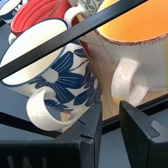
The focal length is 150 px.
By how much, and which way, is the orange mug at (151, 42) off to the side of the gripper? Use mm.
33 mm to the right.

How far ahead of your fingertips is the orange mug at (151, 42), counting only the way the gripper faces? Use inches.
1.5 in.

